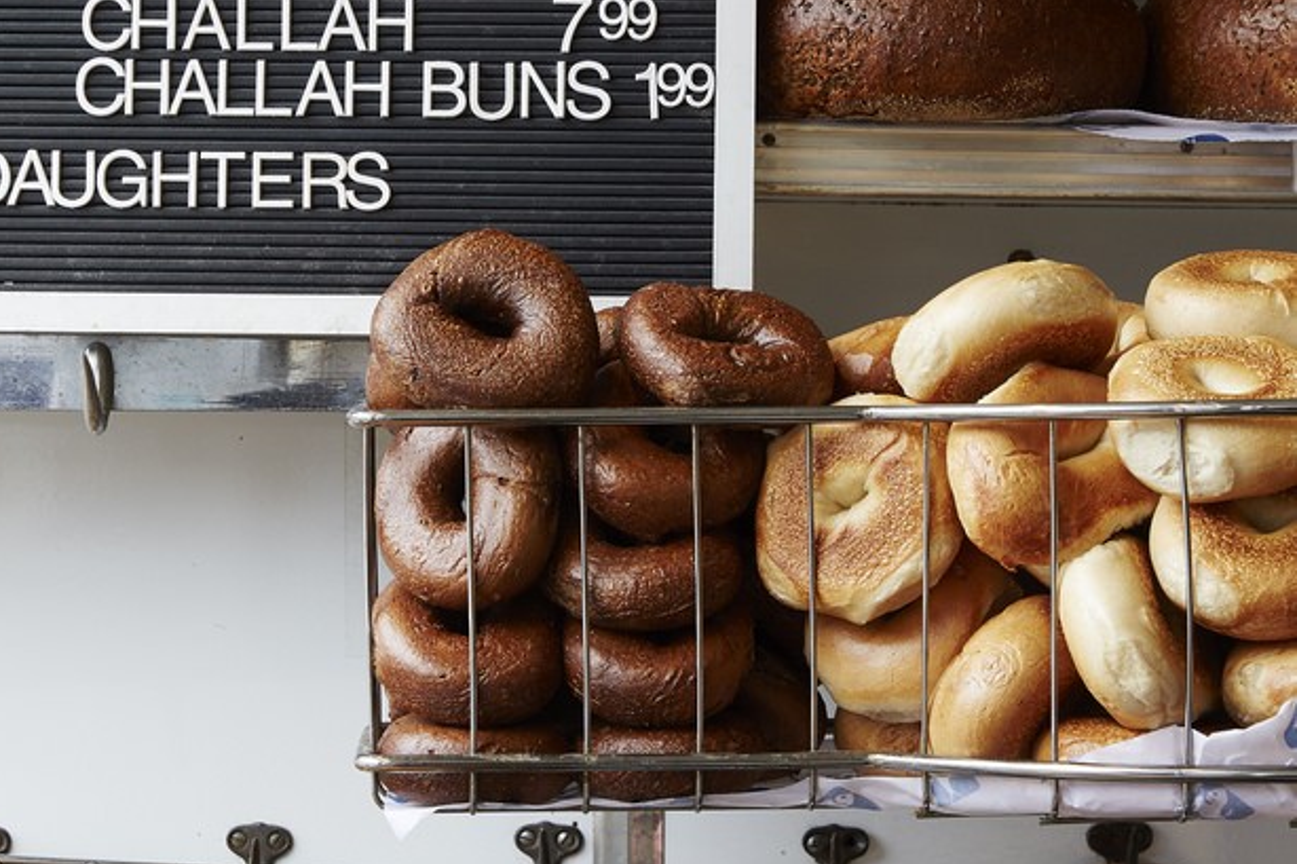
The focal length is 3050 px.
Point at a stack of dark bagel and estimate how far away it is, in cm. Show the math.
Location: (573, 522)
Endpoints: (560, 258), (565, 786)
Apparent size = √((565 - 560)² + (786 - 258)²) = 528 px
Physical size ≈ 24.6 cm
Depth = focal length × physical size / apparent size = 3050 × 24.6 / 528 = 142.1 cm
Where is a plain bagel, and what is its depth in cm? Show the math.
Location: (1004, 328)
Endpoints: (894, 364), (1114, 296)
Apparent size = √((1114 - 894)² + (364 - 296)²) = 230 px
Physical size ≈ 10.8 cm
Depth = focal length × physical size / apparent size = 3050 × 10.8 / 230 = 143.2 cm
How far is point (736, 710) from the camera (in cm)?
145.9
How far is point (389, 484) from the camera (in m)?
1.440
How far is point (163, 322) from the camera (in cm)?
162.4
